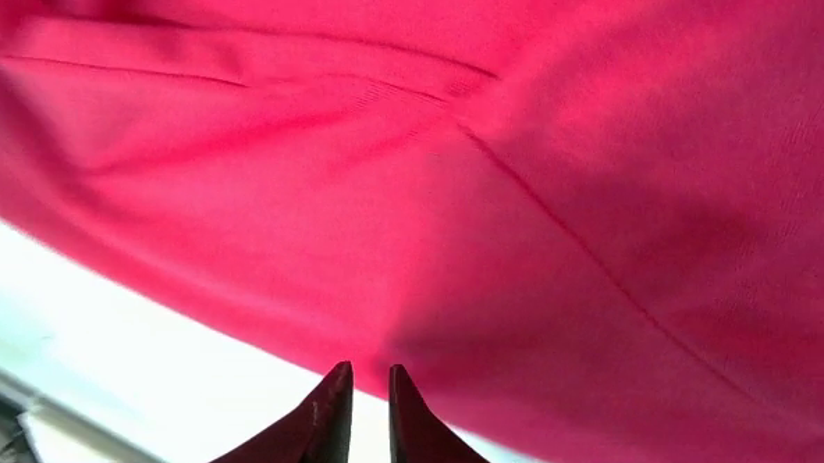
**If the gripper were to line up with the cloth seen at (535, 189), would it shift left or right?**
Right, that's it.

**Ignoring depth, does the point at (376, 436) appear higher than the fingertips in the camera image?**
No.

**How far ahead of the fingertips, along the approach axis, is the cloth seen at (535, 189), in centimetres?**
Estimated 1.0 centimetres.

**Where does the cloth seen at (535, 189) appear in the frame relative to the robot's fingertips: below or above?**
The cloth seen at (535, 189) appears above the robot's fingertips in the frame.

